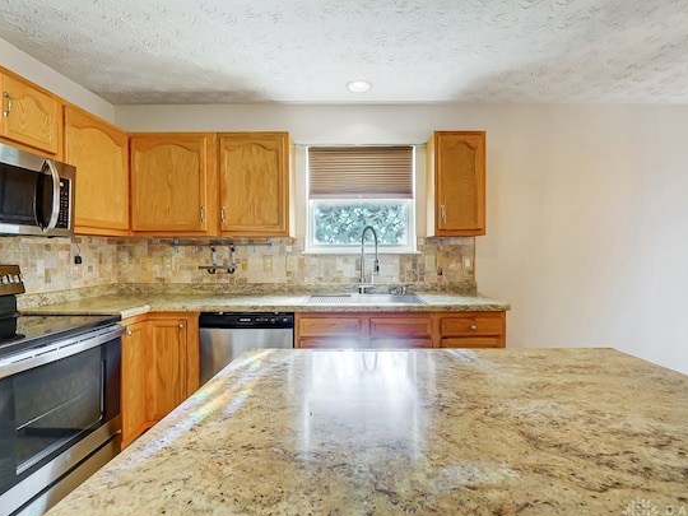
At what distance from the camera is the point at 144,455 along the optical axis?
0.60 meters

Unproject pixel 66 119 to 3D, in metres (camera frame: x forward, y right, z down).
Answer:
(2.15, -1.57, -0.79)

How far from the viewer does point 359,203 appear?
10.4ft

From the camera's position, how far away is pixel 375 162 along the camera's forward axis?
10.1 ft

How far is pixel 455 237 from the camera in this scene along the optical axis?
2972 millimetres

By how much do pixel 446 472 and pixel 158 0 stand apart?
226 cm

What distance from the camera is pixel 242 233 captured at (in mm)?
2751

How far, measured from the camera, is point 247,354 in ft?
3.99

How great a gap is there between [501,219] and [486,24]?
1.52m

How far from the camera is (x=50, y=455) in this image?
1650 mm

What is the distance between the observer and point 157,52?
89.7 inches

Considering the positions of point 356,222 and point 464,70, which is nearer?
point 464,70

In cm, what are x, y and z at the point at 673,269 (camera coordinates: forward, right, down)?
(296, 273, 10)

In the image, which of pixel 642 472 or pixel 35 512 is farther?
pixel 35 512

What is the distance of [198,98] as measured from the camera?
295 cm

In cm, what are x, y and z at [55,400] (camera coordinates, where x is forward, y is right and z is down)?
(169, -130, 64)

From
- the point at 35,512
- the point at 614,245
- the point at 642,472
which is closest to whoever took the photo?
the point at 642,472

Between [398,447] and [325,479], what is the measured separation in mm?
144

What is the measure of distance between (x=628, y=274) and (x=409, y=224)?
1847 millimetres

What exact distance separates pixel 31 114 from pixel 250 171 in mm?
1210

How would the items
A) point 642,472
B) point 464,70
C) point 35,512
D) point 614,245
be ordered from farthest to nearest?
point 614,245 → point 464,70 → point 35,512 → point 642,472

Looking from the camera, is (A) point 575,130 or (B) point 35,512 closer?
(B) point 35,512

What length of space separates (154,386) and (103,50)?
210 centimetres
